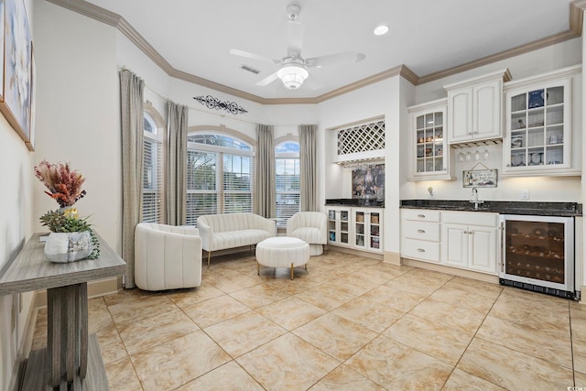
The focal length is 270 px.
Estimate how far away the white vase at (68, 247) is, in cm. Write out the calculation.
Edge pixels: (43, 248), (92, 246)
Physical size ≈ 25.7 cm
Size in pixels = √((92 − 43)² + (248 − 246)²) = 49 px
Distance = focal length × physical size ÷ size in pixels = 270 × 25.7 ÷ 49 = 141.6 cm
